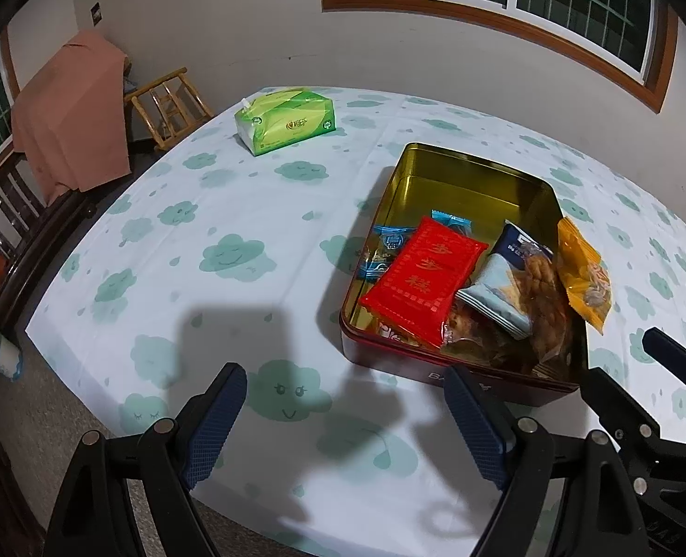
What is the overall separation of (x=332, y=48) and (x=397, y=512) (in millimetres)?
1440

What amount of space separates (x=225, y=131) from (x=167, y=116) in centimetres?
122.9

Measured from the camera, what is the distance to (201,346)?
0.209m

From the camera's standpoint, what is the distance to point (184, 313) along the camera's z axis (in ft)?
0.746

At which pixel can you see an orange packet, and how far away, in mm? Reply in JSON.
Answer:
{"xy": [581, 276], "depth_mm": 135}

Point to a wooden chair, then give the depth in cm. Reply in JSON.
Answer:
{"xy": [169, 103], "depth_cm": 119.0}

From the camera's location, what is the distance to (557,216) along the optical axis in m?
0.227

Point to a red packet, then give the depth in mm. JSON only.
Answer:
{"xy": [420, 276], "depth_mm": 195}

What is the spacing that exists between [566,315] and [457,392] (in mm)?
115

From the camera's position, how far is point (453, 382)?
0.101 metres

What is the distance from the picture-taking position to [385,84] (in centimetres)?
104.4

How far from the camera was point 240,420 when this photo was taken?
175 mm

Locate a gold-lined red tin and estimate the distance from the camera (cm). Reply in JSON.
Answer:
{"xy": [467, 169], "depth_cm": 28.8}

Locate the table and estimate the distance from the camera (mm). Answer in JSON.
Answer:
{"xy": [235, 196], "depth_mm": 321}

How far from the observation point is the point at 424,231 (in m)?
0.221

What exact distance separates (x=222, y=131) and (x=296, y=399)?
487mm

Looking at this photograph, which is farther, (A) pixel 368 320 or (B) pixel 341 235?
(B) pixel 341 235

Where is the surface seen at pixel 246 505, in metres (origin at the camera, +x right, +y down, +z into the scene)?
(-0.065, 0.150, 0.138)

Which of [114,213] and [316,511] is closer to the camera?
[316,511]

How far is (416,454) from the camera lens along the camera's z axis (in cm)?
15.8

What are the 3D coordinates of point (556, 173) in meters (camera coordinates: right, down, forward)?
(0.358, -0.182, 0.359)

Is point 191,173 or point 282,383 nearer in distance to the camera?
point 282,383

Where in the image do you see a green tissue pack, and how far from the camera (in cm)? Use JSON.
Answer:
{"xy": [285, 120], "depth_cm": 35.9}
